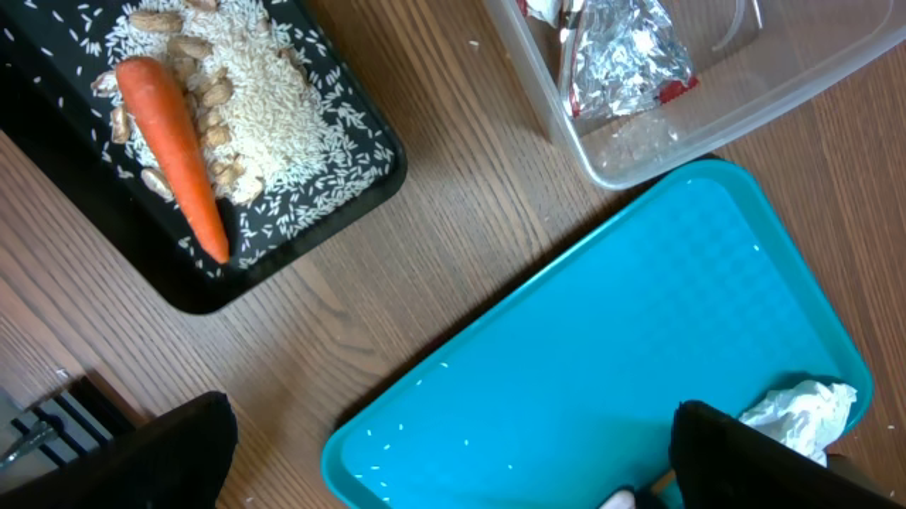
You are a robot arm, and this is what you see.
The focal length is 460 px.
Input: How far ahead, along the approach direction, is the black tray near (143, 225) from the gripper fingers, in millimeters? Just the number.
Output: 217
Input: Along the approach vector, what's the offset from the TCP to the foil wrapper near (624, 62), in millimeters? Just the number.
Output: 236
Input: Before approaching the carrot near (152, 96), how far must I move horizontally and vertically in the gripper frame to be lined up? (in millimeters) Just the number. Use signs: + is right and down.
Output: (-173, -39)
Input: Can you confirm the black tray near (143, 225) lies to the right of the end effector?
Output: No.
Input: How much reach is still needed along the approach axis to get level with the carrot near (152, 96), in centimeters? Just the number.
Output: 20.3
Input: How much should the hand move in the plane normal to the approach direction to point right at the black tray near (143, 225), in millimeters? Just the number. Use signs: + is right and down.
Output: (-212, +46)
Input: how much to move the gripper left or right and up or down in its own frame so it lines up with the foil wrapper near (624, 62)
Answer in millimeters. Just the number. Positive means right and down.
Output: (+105, -55)
